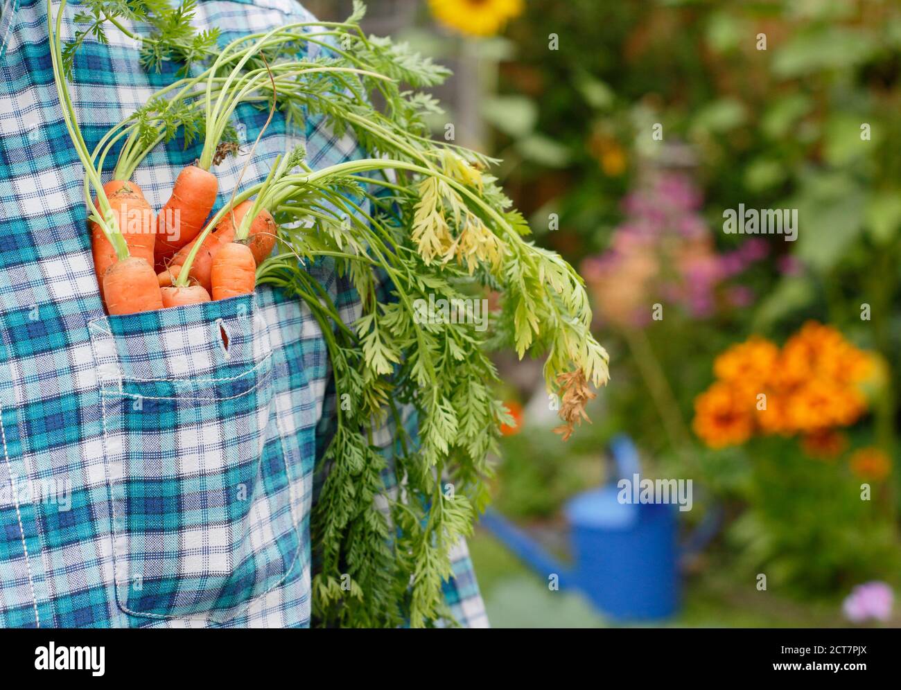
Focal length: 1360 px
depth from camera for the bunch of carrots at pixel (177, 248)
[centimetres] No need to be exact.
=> about 65 centimetres
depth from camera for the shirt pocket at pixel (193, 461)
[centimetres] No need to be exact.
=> about 60 centimetres
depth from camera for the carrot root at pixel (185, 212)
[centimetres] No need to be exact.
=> about 63 centimetres
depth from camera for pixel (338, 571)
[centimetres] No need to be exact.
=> about 70 centimetres
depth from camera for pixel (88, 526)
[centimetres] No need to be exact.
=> about 61 centimetres
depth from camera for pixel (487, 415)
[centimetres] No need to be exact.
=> about 67 centimetres
